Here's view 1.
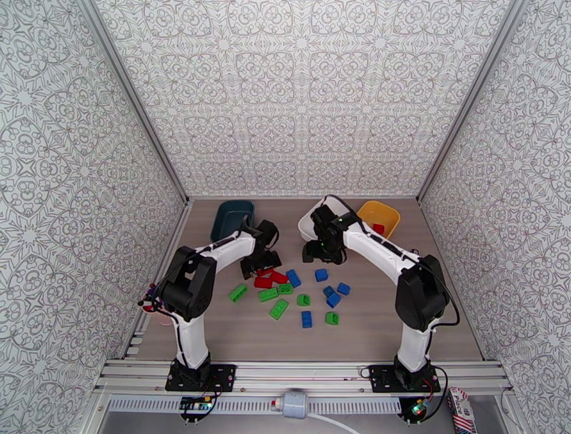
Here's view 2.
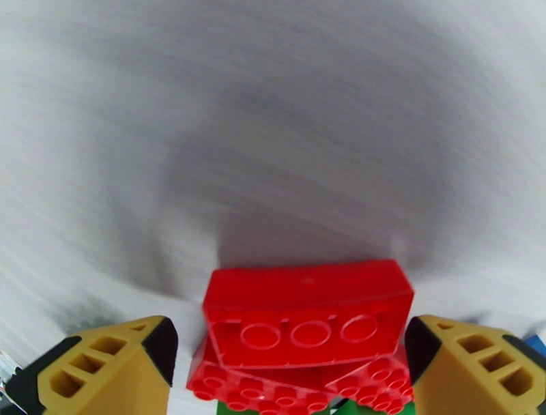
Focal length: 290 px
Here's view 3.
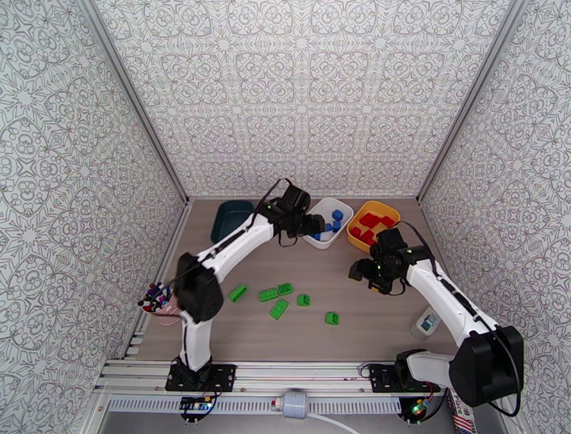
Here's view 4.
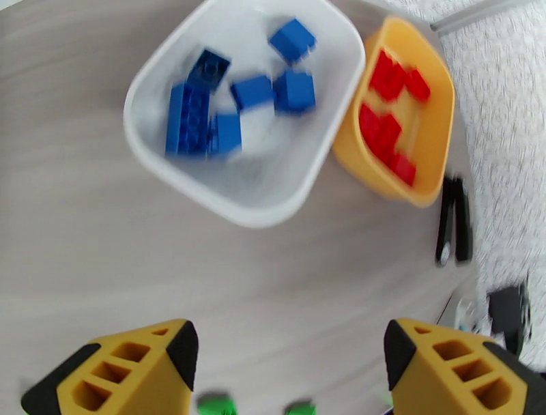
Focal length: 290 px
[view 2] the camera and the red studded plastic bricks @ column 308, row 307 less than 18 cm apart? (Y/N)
Y

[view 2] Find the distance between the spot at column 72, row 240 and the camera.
The depth is 9.1 cm.

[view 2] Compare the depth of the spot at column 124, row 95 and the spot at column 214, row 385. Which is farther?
The more distant is the spot at column 214, row 385.

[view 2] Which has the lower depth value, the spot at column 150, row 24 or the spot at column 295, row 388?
The spot at column 150, row 24 is nearer.

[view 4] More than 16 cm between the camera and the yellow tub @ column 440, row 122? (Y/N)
Y

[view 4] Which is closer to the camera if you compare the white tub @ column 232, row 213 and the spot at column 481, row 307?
The white tub @ column 232, row 213 is closer.

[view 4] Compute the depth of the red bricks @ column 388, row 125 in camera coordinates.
Looks like 33.5 cm.

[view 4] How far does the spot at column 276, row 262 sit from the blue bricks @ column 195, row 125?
Close to 15.5 cm.

